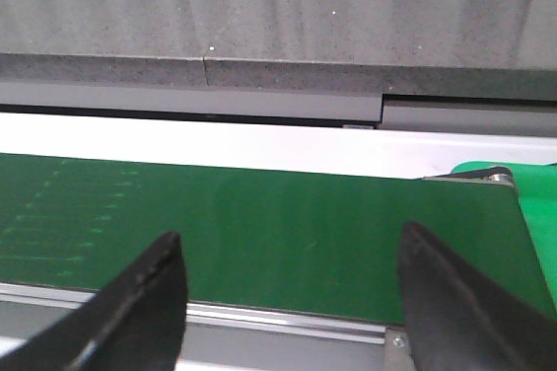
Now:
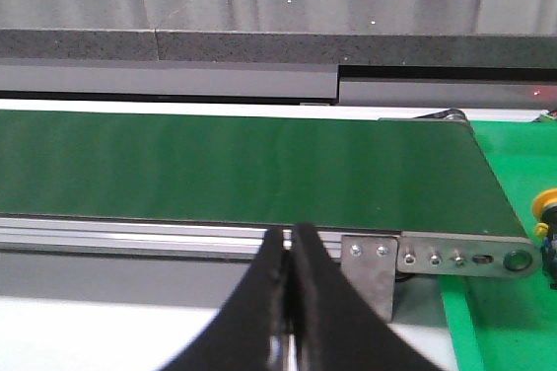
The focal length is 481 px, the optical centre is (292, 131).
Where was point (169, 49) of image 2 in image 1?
[216, 76]
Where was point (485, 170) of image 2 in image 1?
[528, 252]
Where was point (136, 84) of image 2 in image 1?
[186, 104]
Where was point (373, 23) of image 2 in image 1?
[419, 48]
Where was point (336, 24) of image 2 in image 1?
[382, 48]
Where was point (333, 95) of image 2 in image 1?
[377, 118]
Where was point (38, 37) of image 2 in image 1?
[94, 63]
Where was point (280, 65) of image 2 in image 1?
[325, 90]
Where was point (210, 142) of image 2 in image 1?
[261, 204]
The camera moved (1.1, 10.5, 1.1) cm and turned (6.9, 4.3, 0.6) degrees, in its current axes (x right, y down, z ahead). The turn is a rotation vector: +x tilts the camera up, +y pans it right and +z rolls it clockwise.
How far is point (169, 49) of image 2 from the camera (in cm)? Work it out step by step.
Match in image 1: (216, 76)
Lens distortion: small
Corrected for the turn = (216, 76) rotated by (-6.9, -4.3, -0.6) degrees = (179, 135)
Disparity in y = 135 - 49 = 86 px
Pixels from centre = 135 - 131 = 4 px
Depth = (focal length * move down - pixels from centre * move ahead) / disparity = (481 * 10.5 - 4 * 1.1) / 86 = (5050.5 - 4.4) / 86 = 5046.1 / 86 = 58.7 cm
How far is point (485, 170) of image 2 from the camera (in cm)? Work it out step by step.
Match in image 1: (528, 252)
Lens distortion: small
Corrected for the turn = (528, 252) rotated by (-6.9, -4.3, -0.6) degrees = (494, 308)
Disparity in y = 308 - 170 = 138 px
Pixels from centre = 308 - 131 = 177 px
Depth = (focal length * move down - pixels from centre * move ahead) / disparity = (481 * 10.5 - 177 * 1.1) / 138 = (5050.5 - 194.7) / 138 = 4855.8 / 138 = 35.2 cm
